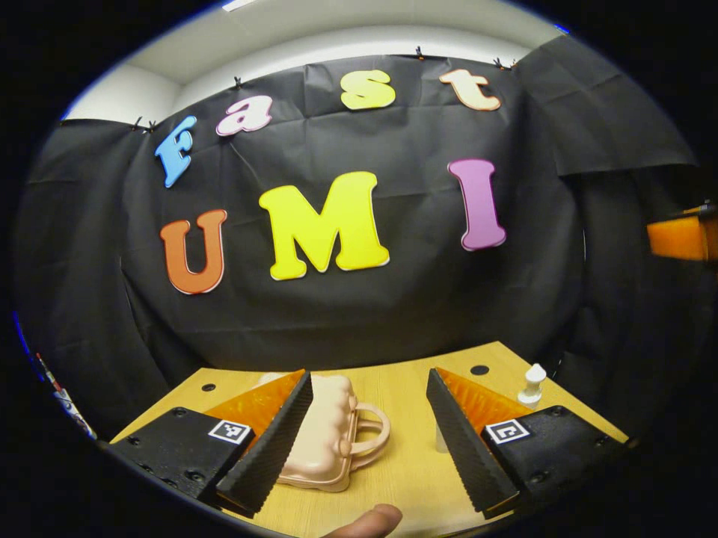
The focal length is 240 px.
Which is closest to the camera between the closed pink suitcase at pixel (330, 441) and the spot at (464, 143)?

the closed pink suitcase at pixel (330, 441)

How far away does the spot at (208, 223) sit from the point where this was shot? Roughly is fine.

61 centimetres

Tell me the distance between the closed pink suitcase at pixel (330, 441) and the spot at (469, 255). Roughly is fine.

58 centimetres

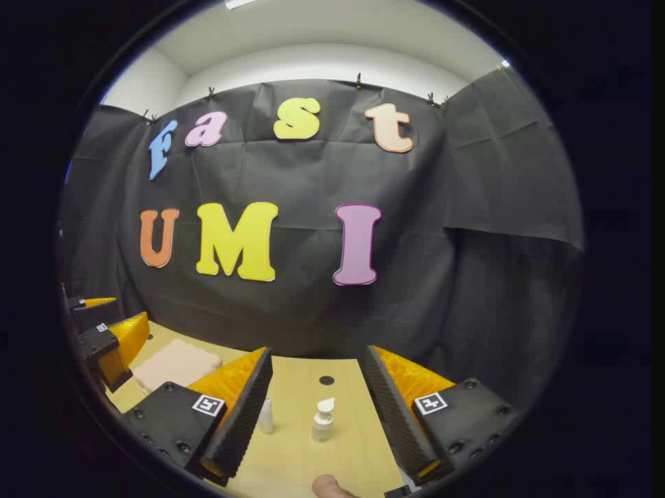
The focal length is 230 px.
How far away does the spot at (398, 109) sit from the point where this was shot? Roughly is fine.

86 centimetres

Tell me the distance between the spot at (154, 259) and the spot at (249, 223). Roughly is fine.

56 centimetres

